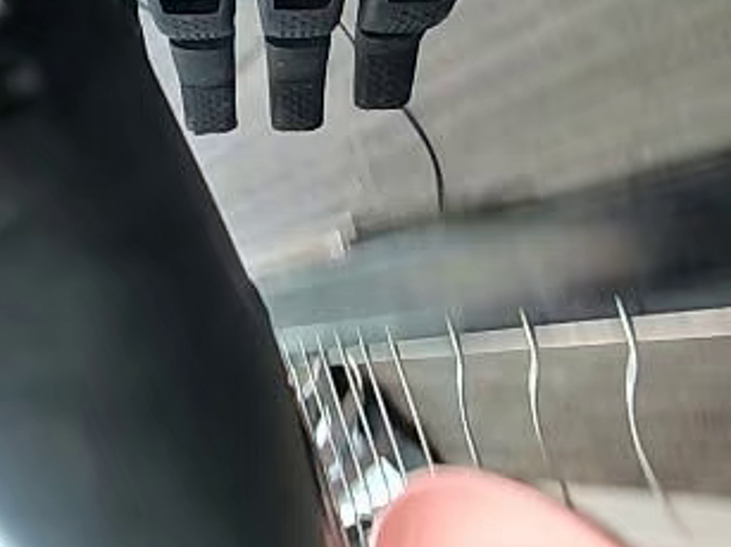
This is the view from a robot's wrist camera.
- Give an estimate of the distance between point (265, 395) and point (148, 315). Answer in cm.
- They're about 2.0 cm apart.
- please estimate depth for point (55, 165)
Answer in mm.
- The depth is 50 mm.
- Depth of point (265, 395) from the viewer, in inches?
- 3.0 in or so.
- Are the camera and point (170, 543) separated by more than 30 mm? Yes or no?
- Yes.
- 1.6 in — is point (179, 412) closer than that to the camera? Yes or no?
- No.
